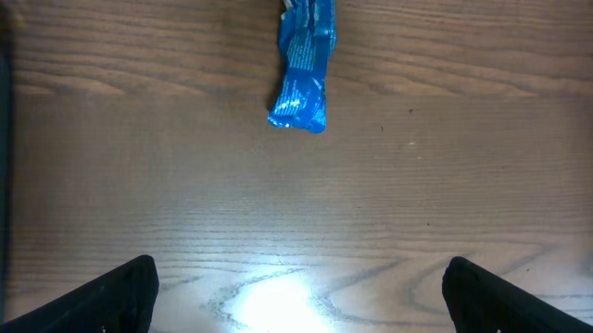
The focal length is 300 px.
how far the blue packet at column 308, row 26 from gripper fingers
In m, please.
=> 0.248 metres
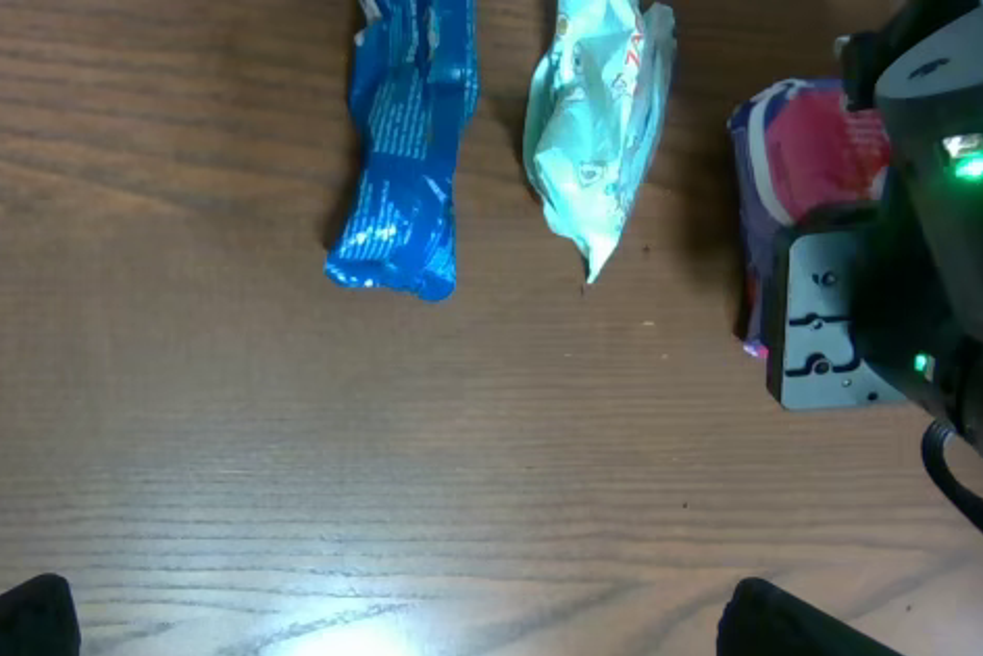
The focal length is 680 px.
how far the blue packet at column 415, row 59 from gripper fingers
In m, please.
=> 0.244 metres
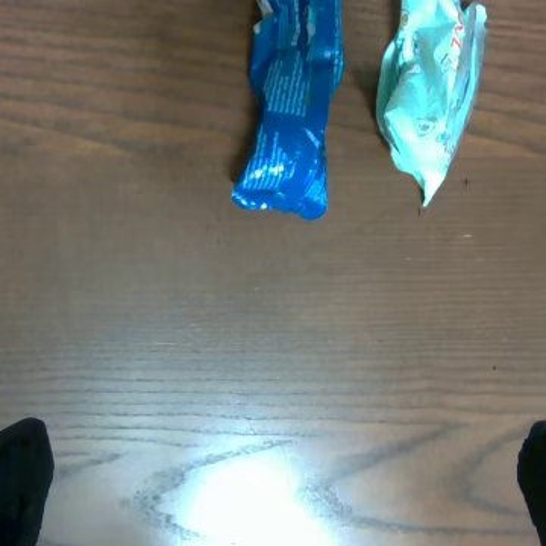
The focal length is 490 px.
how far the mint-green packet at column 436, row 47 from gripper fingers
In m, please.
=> 0.264 metres
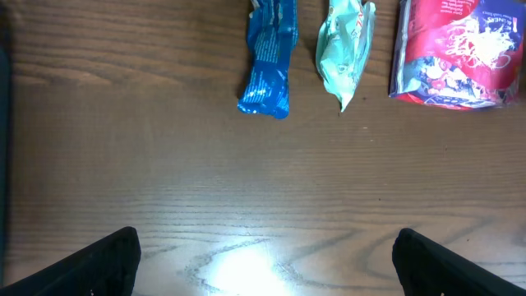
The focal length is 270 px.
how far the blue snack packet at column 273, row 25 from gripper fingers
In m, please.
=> 0.243 metres
